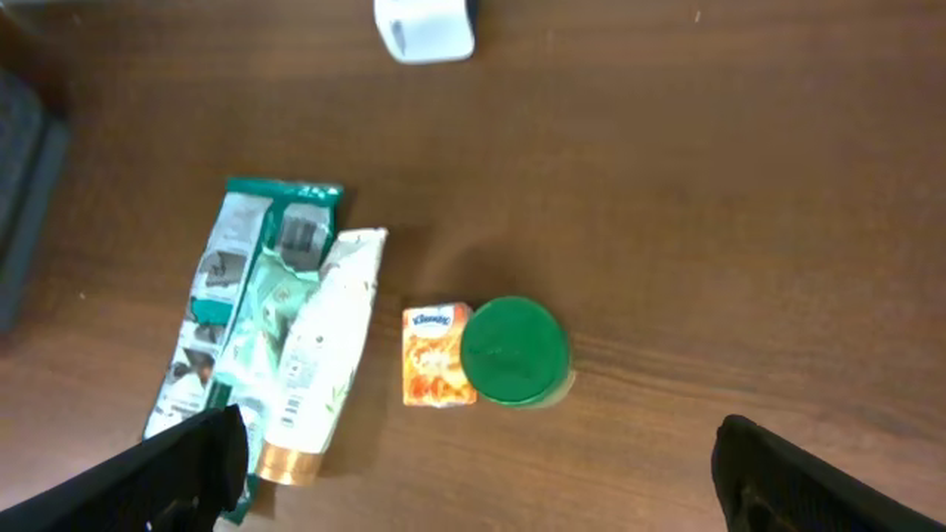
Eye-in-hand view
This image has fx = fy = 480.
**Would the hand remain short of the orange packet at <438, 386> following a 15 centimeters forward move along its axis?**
yes

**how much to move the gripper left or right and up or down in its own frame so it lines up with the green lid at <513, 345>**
2.6 centimeters right, then 9.6 centimeters down

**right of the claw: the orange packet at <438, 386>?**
no

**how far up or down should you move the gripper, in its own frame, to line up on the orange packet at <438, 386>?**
16.3 centimeters down

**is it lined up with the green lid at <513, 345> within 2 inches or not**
no

